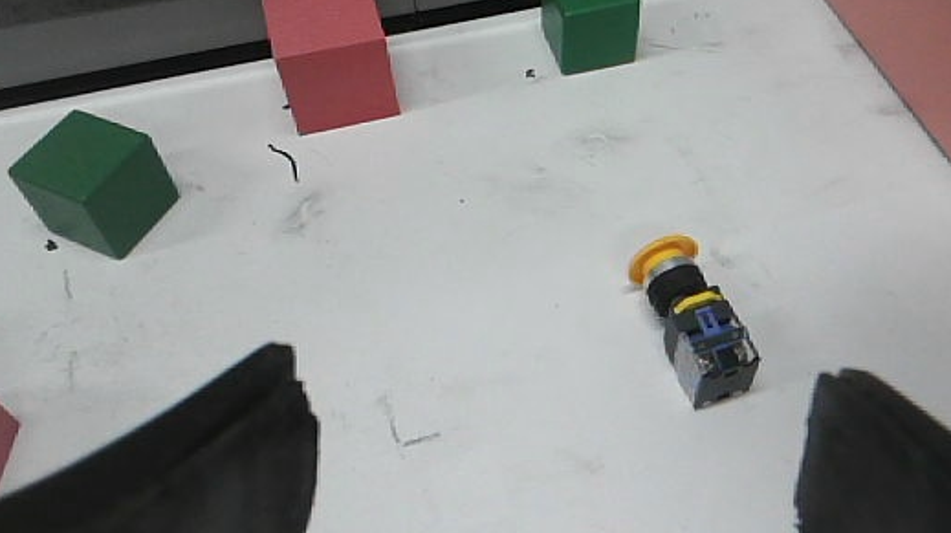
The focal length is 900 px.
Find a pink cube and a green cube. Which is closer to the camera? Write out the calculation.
Pink cube: pixel (328, 43), depth ≈ 47.5 cm
Green cube: pixel (96, 182), depth ≈ 42.9 cm
Depths: 42.9 < 47.5
Closer: green cube
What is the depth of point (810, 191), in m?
0.50
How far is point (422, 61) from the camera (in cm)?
55.5
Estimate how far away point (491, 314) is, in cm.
44.3
